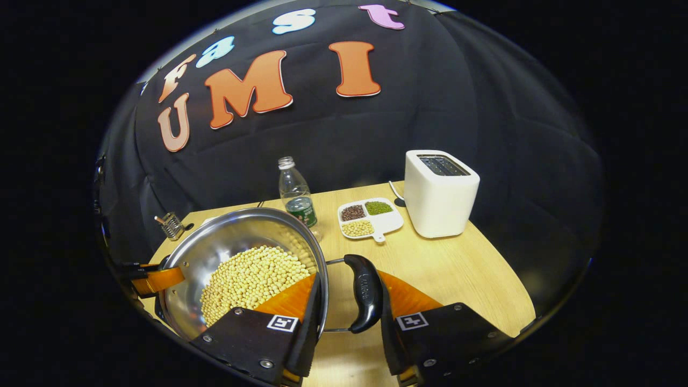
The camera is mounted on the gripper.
camera range to point column 345, row 93: 49.8 cm.
distance from camera to point column 399, row 163: 68.3 cm.
farther item, point column 324, row 249 vs point column 307, row 320: Point column 324, row 249.
depth to point column 332, row 166: 64.7 cm.
farther target (point column 371, row 301, point column 289, row 148): Point column 289, row 148.
